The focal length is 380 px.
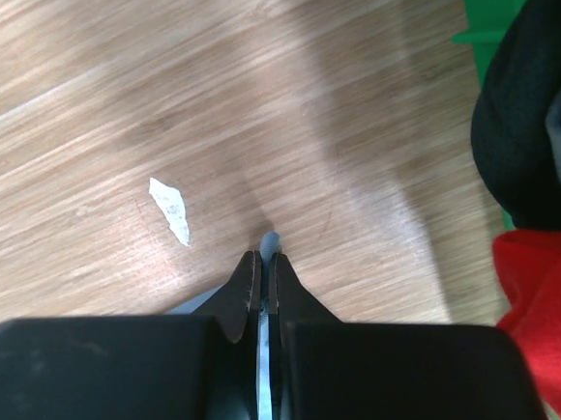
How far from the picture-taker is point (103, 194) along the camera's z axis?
139mm

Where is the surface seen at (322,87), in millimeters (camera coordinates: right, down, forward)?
(14, -41, 127)

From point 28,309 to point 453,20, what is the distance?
7.73 inches

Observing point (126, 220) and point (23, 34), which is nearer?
point (23, 34)

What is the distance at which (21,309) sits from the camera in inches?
6.26

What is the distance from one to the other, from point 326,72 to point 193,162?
5.5 cm

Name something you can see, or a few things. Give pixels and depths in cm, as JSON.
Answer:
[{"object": "small white scrap", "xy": [172, 210], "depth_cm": 14.3}]

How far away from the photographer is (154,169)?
136mm

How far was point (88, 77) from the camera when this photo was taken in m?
0.12

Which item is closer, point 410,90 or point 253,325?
point 253,325

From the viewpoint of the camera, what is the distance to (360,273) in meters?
0.15

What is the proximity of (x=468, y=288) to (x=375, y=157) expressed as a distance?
7.2cm

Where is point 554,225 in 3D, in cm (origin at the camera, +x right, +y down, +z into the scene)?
(5.4, 0.3, 7.5)

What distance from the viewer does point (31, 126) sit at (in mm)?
129

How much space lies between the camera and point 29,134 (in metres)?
0.13

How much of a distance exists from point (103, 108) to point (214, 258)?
68 mm

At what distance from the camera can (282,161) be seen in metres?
0.14

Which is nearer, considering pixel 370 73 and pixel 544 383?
pixel 544 383
